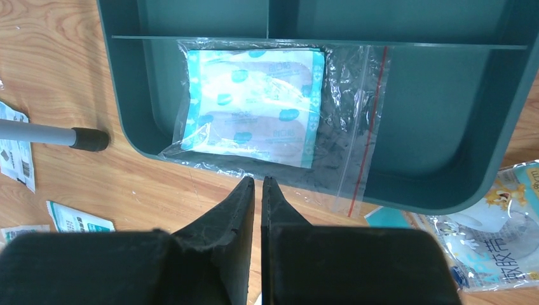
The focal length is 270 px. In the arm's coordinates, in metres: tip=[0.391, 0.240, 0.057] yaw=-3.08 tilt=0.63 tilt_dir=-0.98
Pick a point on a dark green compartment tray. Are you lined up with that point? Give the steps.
Dark green compartment tray: at (464, 60)
Where the gripper would land if lowered straight down: (269, 169)
Gap right in the picture ≈ 0.094 m
Gap up in the picture ≈ 0.063 m
Picture right, in the arm's axes = (cos(yaw), sin(yaw)) = (cos(-3.08), sin(-3.08)) = (-0.998, -0.062)
Picture up, in the arm's axes = (-sin(yaw), cos(yaw)) = (0.062, -0.998)
Move = gap right · picture right + gap up · picture up = 0.094 · (-0.998, -0.062) + 0.063 · (0.062, -0.998) = (-0.090, -0.069) m
New position = tip + move = (0.391, 0.240) + (-0.090, -0.069) = (0.301, 0.171) m
Distance to move = √((-0.090)² + (-0.069)²) = 0.113 m
Lined up (within 0.02 m)? 0.113 ≥ 0.02, so no
